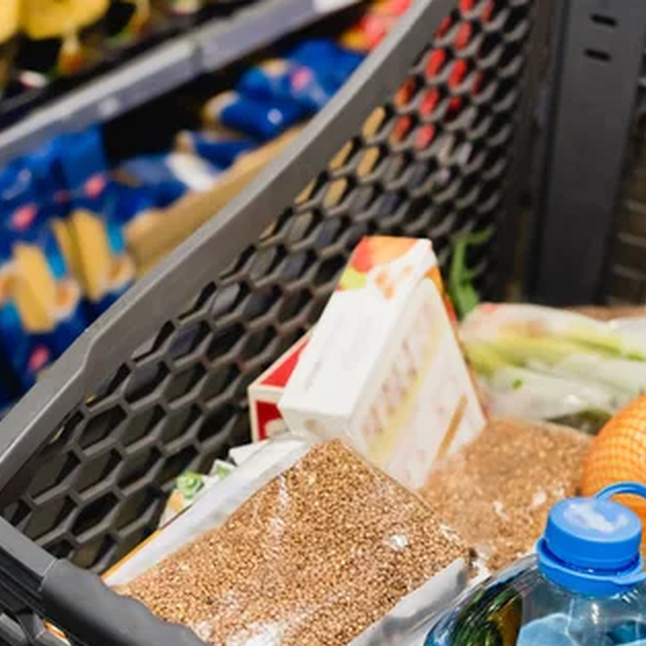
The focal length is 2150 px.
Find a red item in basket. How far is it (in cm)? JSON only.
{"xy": [272, 393], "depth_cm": 137.7}
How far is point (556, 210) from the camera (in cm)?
162.8
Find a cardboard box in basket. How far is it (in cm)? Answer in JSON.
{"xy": [387, 365], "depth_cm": 138.3}
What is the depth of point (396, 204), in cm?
154.5
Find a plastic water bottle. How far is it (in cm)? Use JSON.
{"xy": [564, 640], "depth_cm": 117.6}
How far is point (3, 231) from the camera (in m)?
2.126
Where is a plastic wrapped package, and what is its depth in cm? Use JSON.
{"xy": [291, 554], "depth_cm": 124.6}
